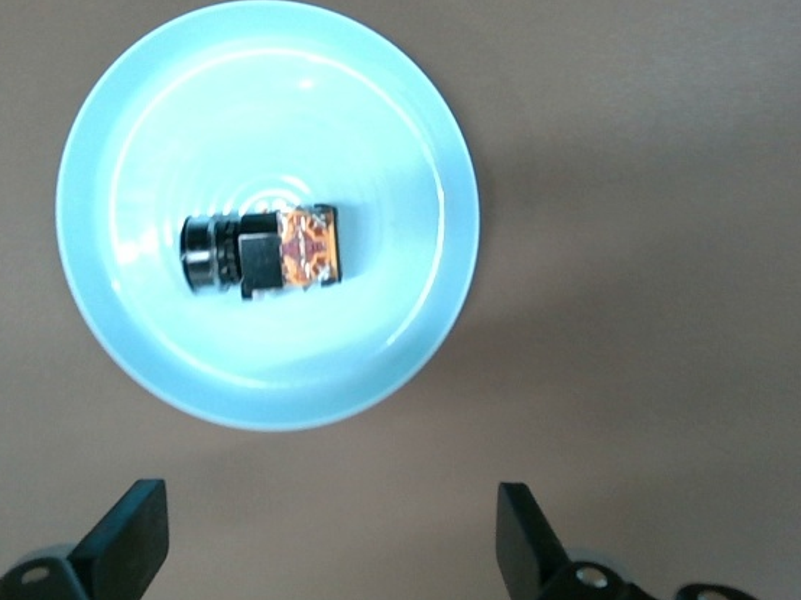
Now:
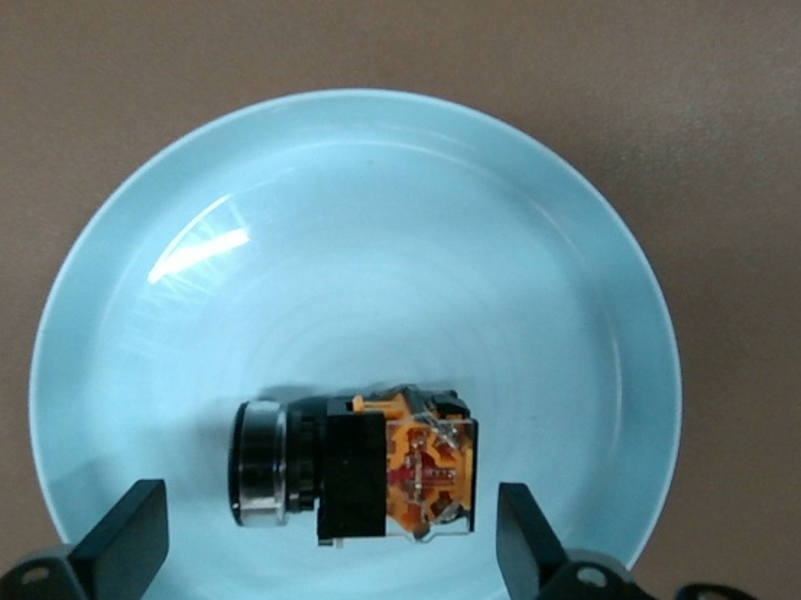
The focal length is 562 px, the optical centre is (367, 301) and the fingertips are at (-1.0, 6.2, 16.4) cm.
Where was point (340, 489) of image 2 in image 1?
[251, 259]
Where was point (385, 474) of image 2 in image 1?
[279, 247]
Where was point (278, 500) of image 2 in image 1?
[214, 275]
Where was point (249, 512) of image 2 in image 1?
[198, 282]
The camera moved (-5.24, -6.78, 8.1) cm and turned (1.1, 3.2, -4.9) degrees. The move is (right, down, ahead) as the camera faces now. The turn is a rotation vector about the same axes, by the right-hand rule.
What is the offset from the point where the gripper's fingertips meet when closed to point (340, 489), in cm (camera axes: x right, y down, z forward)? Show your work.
In image 1: (251, 259)
Lens distortion: small
Without the rotation = (251, 259) rotated by (-1.1, -3.2, 4.9) degrees = (222, 258)
Disparity in y = 258 − 489 = -231 px
Pixels from centre = 258 − 301 = -43 px
Depth = (focal length × move down − pixels from centre × move ahead) / disparity = (562 × (-6.78) − (-43) × 8.1) / (-231) = (-3810.36 − (-348.3)) / (-231) = -3462.06 / (-231) = 15.0 cm
Right of the camera = (x − centre x) × depth / focal length = (340 − 367) × 15.0 / 562 = -0.7 cm
Down from the camera = (y − centre y) × depth / focal length = (489 − 301) × 15.0 / 562 = 5.0 cm
From the fingertips = (right, down, depth) − fingertips = (-0.7, 5.0, 15.0) − (-1.0, 6.2, 16.4) = (0.3, -1.2, -1.4) cm
Between the fingers? maybe
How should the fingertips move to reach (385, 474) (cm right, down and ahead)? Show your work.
In image 1: (279, 247)
Lens distortion: small
Without the rotation = (279, 247) rotated by (-1.1, -3.2, 4.9) degrees = (251, 249)
Disparity in y = 249 − 474 = -225 px
Pixels from centre = 249 − 301 = -52 px
Depth = (focal length × move down − pixels from centre × move ahead) / disparity = (562 × (-6.78) − (-52) × 8.1) / (-225) = (-3810.36 − (-421.2)) / (-225) = -3389.16 / (-225) = 15.1 cm
Right of the camera = (x − centre x) × depth / focal length = (385 − 367) × 15.1 / 562 = 0.5 cm
Down from the camera = (y − centre y) × depth / focal length = (474 − 301) × 15.1 / 562 = 4.6 cm
From the fingertips = (right, down, depth) − fingertips = (0.5, 4.6, 15.1) − (-1.0, 6.2, 16.4) = (1.5, -1.6, -1.3) cm
Between the fingers? maybe
